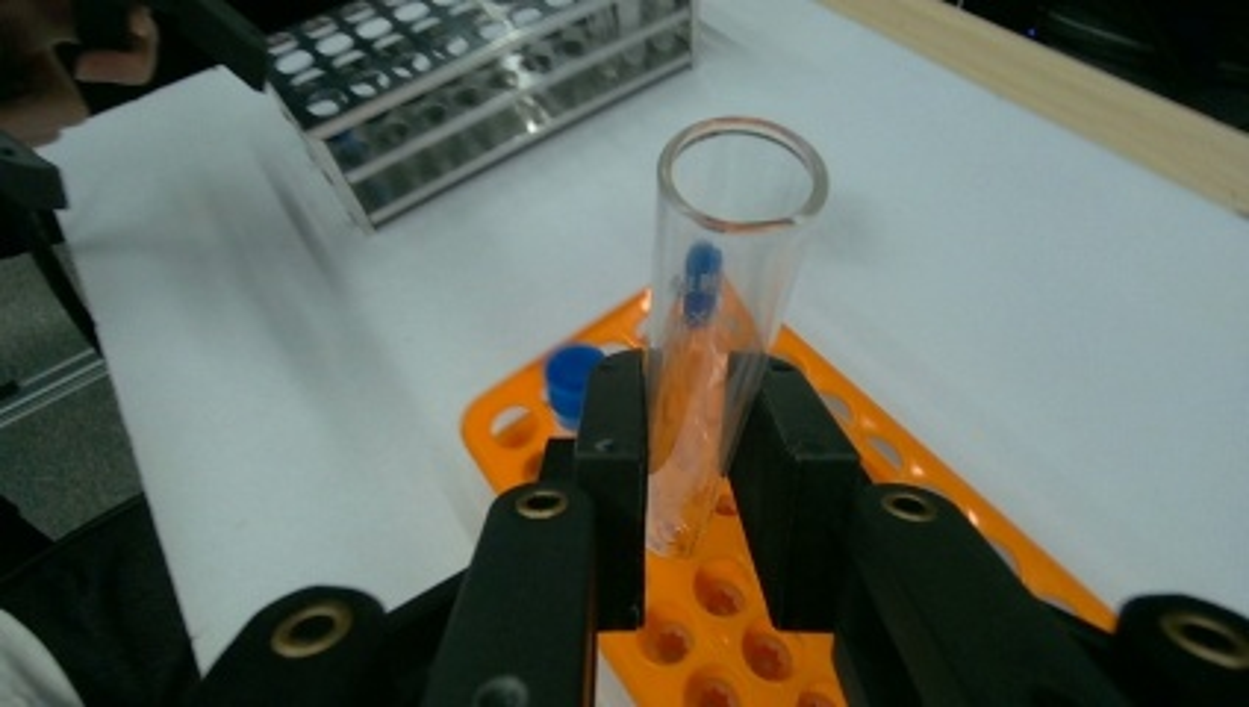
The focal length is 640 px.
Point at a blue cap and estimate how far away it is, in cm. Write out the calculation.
Location: (570, 363)
Endpoints: (555, 415), (579, 345)
Size in pixels = √((579 - 555)² + (415 - 345)²) = 74 px
Real size ≈ 1.8 cm
Distance from the camera = focal length × real size / size in pixels = 640 × 1.8 / 74 = 15.6 cm
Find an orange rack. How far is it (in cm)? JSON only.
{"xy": [708, 655], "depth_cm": 18.5}
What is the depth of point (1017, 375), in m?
0.280
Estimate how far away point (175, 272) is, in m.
0.364
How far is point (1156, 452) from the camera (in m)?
0.255
